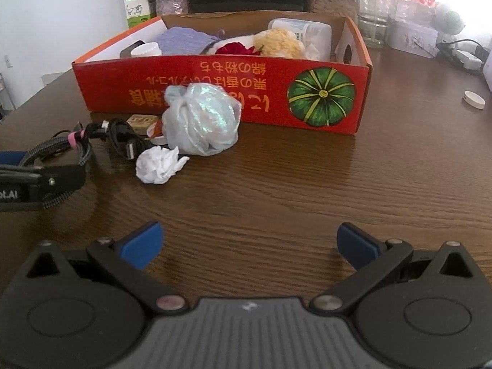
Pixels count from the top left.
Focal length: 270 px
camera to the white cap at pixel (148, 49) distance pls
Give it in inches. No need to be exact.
12 inches from the camera.
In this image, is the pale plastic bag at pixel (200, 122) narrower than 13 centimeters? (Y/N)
Y
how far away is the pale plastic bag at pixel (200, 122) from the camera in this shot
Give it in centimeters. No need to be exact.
About 20 centimeters from the camera.
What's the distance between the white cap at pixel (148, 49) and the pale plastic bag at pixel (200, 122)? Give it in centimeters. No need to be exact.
~18 centimeters
